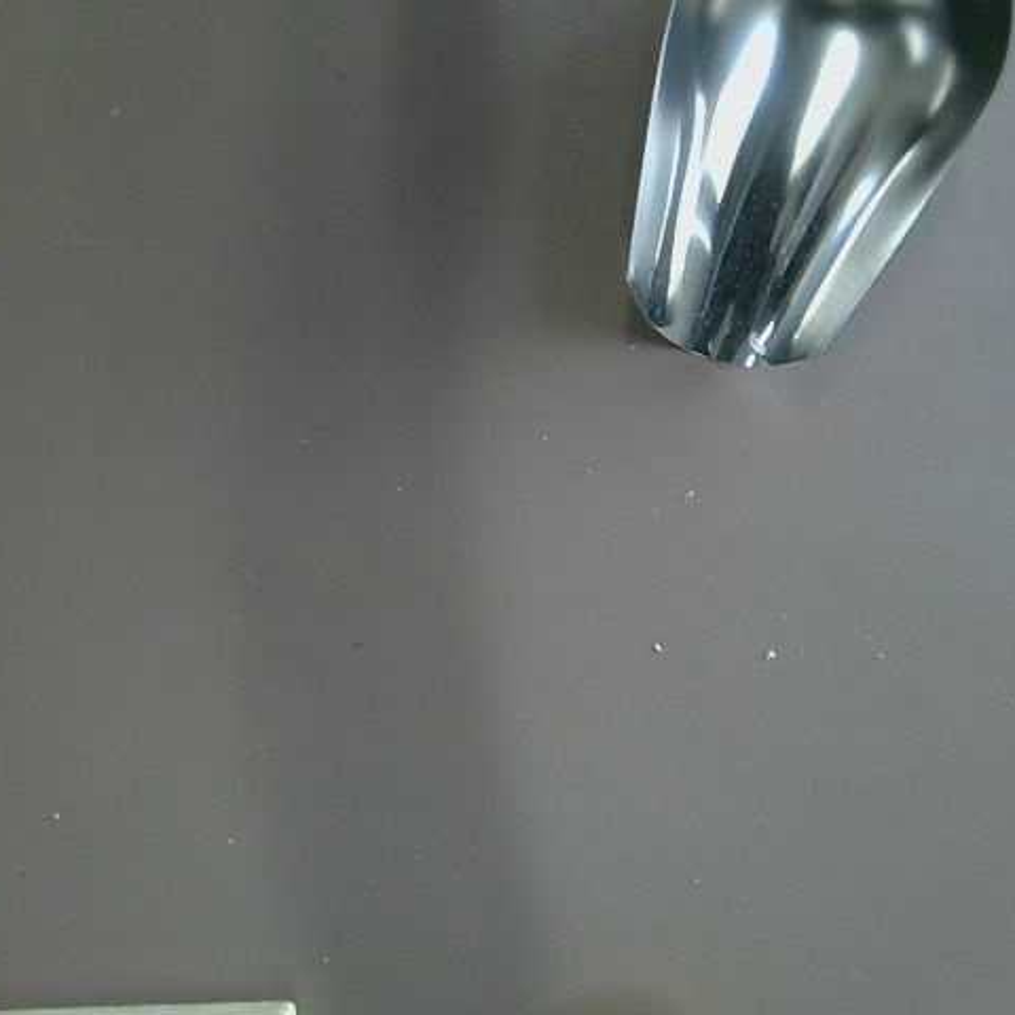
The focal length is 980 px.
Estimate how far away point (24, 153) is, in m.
0.333
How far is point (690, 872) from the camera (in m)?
0.356
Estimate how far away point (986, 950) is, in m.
0.355
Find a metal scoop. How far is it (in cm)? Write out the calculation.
Location: (804, 172)
Opposite edges: (643, 146), (931, 192)
Size in the image = √((931 - 643)² + (192 - 146)²) = 292 px
Actual size ≈ 8.9 cm
Distance = focal length × actual size / size in the image = 980 × 8.9 / 292 = 29.9 cm
